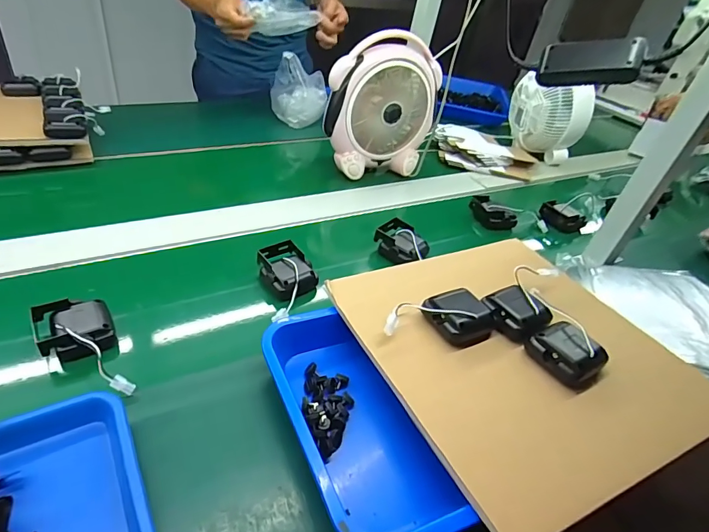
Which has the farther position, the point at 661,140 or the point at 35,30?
the point at 35,30

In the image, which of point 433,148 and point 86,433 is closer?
point 86,433

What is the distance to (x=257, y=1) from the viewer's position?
897 mm

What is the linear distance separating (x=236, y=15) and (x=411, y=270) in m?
0.702

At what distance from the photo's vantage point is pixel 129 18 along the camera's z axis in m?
1.833

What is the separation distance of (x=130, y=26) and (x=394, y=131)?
162.3cm

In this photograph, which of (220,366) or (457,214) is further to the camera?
(457,214)

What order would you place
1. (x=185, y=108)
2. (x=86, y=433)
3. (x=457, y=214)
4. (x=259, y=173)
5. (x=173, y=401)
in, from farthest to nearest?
1. (x=259, y=173)
2. (x=185, y=108)
3. (x=457, y=214)
4. (x=173, y=401)
5. (x=86, y=433)

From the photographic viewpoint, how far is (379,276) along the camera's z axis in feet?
1.936

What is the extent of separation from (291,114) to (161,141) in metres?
0.336

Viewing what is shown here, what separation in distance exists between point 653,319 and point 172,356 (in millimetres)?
706

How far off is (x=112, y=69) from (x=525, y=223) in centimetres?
196.9

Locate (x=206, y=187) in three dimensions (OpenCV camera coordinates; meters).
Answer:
(-0.399, -0.210, 1.093)

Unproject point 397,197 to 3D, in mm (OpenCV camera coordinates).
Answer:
(89, -150, 942)

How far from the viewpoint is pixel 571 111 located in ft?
3.587

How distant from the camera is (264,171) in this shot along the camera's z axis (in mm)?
1162

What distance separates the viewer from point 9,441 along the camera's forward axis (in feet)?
1.179

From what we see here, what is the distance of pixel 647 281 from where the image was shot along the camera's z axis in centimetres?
79.1

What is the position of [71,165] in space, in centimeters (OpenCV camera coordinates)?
(-55.9, -19.9, 77.4)

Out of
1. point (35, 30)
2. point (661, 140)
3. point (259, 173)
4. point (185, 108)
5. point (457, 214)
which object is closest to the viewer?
point (661, 140)

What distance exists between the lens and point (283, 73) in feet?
3.499

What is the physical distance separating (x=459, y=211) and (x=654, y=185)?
31.6 centimetres

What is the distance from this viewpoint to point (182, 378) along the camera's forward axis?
0.475 metres
